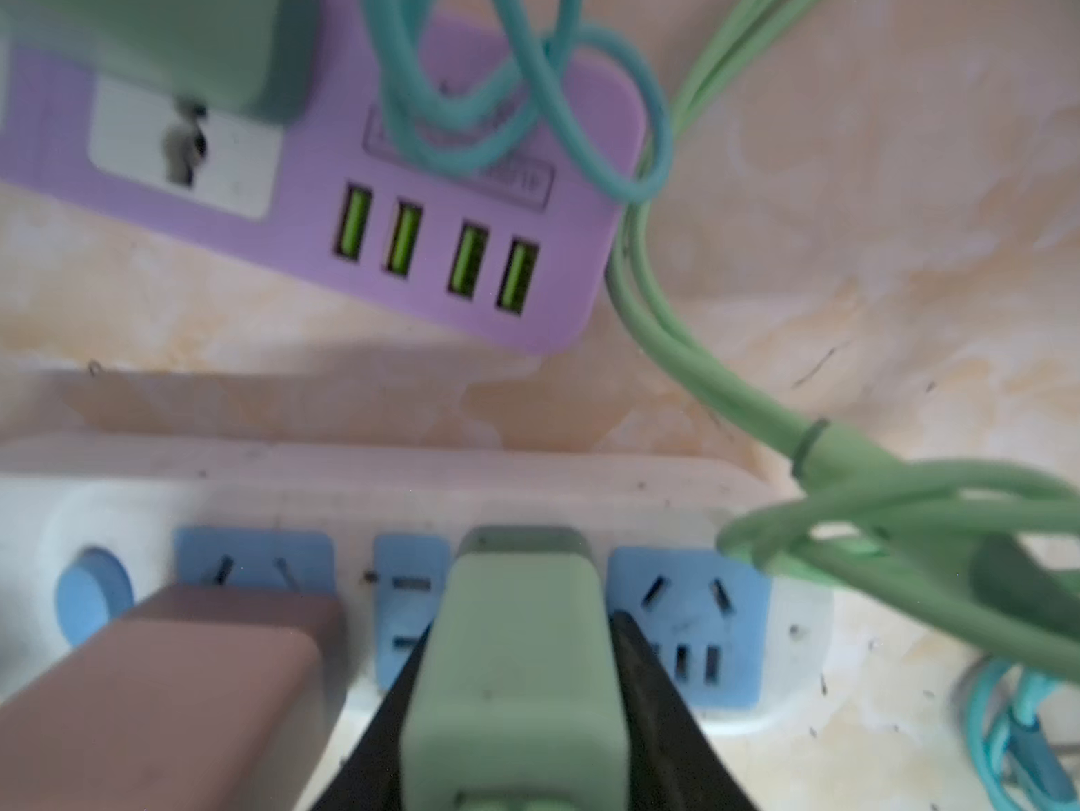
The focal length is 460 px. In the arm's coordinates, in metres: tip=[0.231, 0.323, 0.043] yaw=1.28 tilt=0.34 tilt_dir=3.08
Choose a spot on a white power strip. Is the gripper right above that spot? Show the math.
White power strip: at (44, 498)
Spot straight below the gripper: (533, 557)
Gap right in the image ≈ -0.098 m
Gap up in the image ≈ 0.026 m
Image right, in the arm's axes = (cos(yaw), sin(yaw)) = (cos(1.28), sin(1.28)) = (0.287, 0.958)
Image up, in the arm's axes = (-sin(yaw), cos(yaw)) = (-0.958, 0.287)
Move = gap right · image right + gap up · image up = -0.098 · (0.287, 0.958) + 0.026 · (-0.958, 0.287) = (-0.053, -0.086) m
New position = tip + move = (0.231, 0.323) + (-0.053, -0.086) = (0.178, 0.237) m
Length of the move = √((-0.053)² + (-0.086)²) = 0.101 m
Lined up (within 0.02 m)? 0.101 ≥ 0.02, so no
